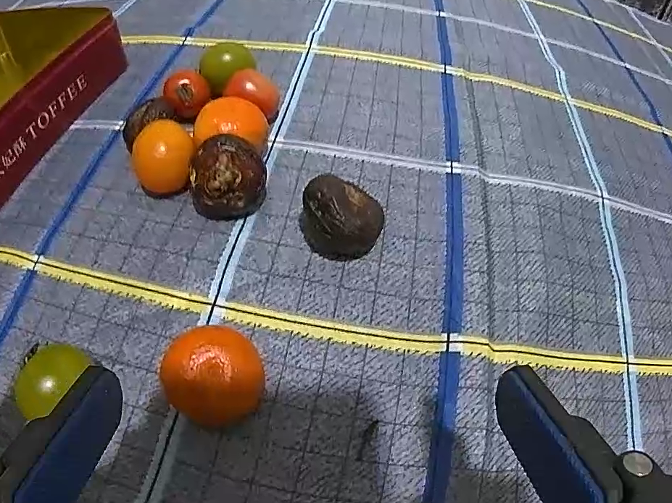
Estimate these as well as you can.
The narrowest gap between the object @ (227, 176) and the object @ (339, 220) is 2.4 centimeters.
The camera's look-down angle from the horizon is 56 degrees.
